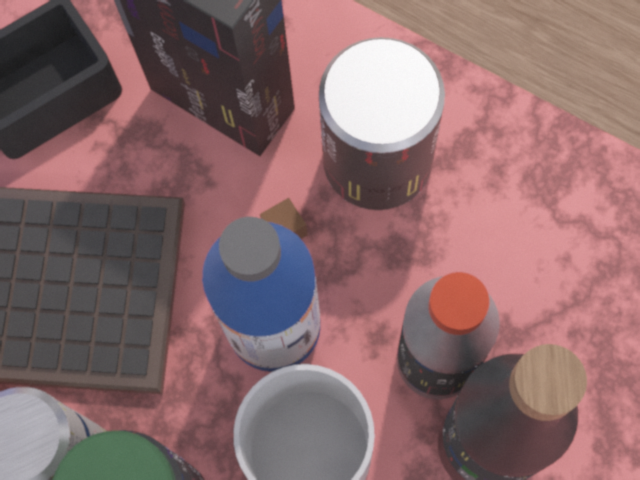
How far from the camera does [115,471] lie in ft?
1.74

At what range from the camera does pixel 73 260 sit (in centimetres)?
70.1

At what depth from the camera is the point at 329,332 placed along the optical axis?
696mm

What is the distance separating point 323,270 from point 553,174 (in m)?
0.17

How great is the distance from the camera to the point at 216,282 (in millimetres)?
563

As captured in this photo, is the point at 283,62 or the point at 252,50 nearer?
the point at 252,50

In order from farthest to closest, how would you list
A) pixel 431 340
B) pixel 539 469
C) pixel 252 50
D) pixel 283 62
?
pixel 283 62, pixel 252 50, pixel 431 340, pixel 539 469

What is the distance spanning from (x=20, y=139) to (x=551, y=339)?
374 mm

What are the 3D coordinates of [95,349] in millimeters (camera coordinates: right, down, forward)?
(-142, 69, 679)

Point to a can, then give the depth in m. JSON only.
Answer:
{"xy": [380, 121], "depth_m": 0.620}

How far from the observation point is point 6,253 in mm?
703

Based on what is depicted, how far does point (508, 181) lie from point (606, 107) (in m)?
0.81

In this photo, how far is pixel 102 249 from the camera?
0.70 metres

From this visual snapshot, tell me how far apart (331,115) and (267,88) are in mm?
63

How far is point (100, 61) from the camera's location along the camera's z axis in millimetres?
707

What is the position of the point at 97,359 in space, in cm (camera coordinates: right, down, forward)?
(-14.0, 7.5, 67.7)

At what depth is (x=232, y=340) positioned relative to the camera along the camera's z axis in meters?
0.63
